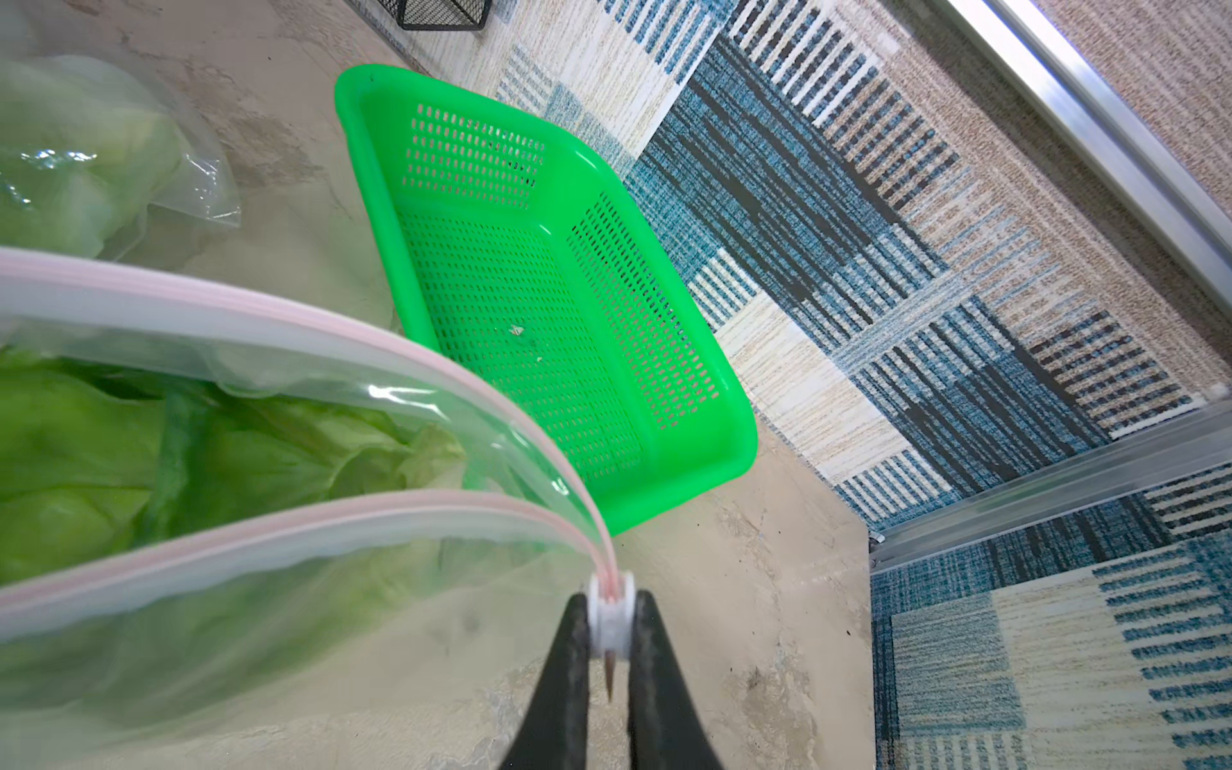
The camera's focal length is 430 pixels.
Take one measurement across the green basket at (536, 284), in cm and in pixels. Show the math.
Actual size ~ 38.4 cm
Edges: (404, 70), (663, 511)
Apparent size = sqrt((663 - 404)**2 + (511 - 70)**2) = 511 px
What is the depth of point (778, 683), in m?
0.373
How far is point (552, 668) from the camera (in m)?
0.074
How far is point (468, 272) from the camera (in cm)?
41.4
